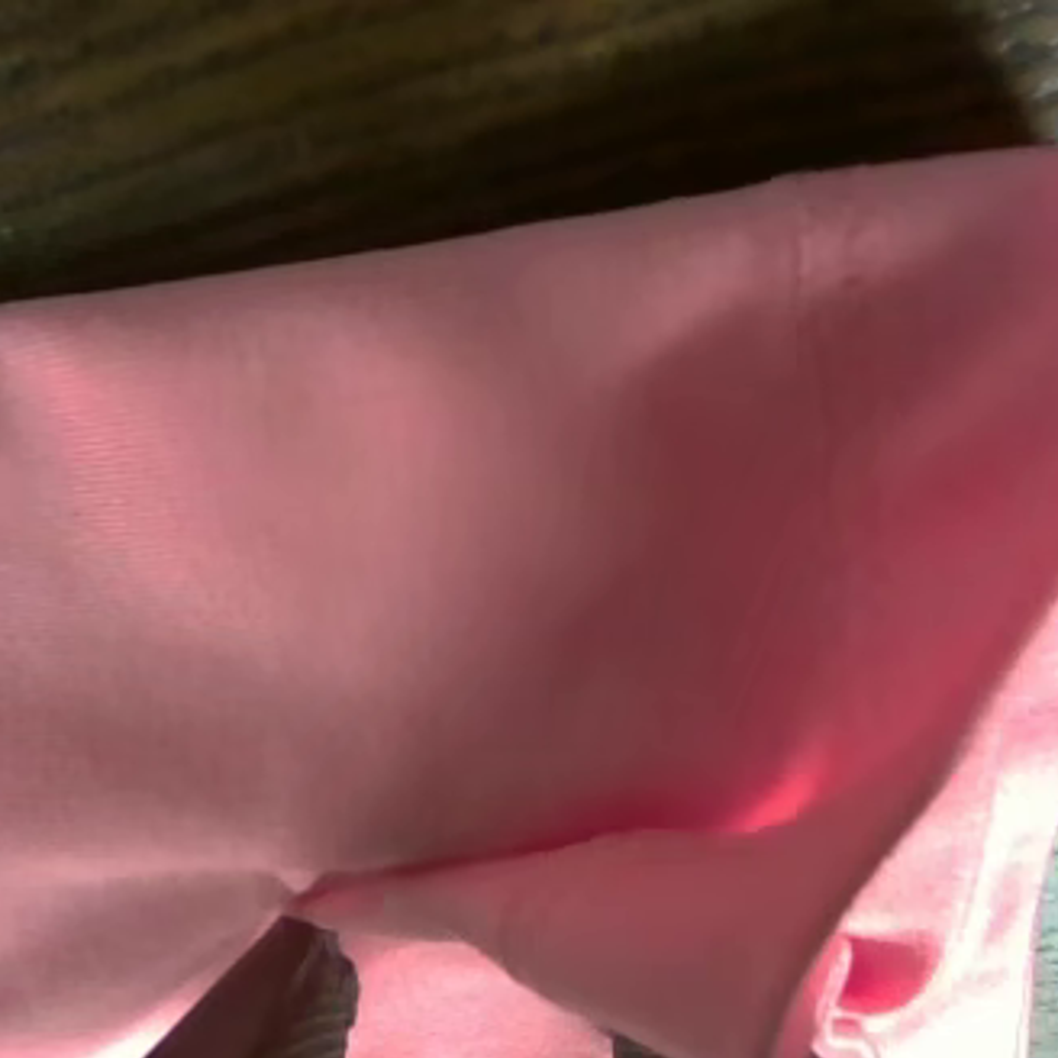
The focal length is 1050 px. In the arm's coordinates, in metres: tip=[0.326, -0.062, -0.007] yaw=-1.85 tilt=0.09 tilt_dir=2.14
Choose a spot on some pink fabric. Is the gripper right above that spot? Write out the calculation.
Pink fabric: at (491, 578)
Going straight down, the gripper lands at: (475, 956)
Offset right in the image ≈ 0.001 m
Offset up in the image ≈ 0.039 m
Image right, in the arm's axes = (cos(yaw), sin(yaw)) = (cos(-1.85), sin(-1.85)) = (-0.276, -0.961)
Image up, in the arm's axes = (-sin(yaw), cos(yaw)) = (0.961, -0.276)
Move = offset right × image right + offset up × image up = 0.001 × (-0.276, -0.961) + 0.039 × (0.961, -0.276) = (0.037, -0.012) m
New position = tip + move = (0.326, -0.062) + (0.037, -0.012) = (0.363, -0.074) m
Length of the move = √(0.037² + (-0.012)²) = 0.039 m
Lined up (within 0.02 m)? 0.039 ≥ 0.02, so no
